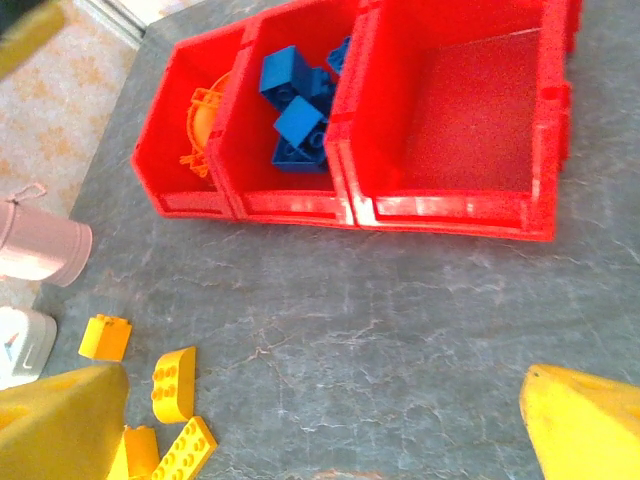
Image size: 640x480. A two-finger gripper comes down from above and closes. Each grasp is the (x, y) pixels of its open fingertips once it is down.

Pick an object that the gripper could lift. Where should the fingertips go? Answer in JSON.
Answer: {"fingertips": [[101, 364], [130, 315]]}

